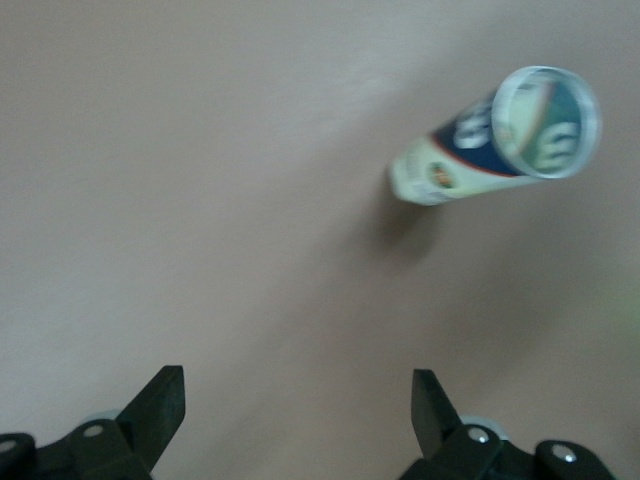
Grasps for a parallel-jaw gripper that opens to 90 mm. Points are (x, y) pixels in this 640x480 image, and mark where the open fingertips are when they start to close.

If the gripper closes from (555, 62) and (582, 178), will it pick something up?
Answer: No

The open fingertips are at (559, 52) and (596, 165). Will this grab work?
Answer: No

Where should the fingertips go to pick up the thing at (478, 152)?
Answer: [[499, 74], [538, 190]]

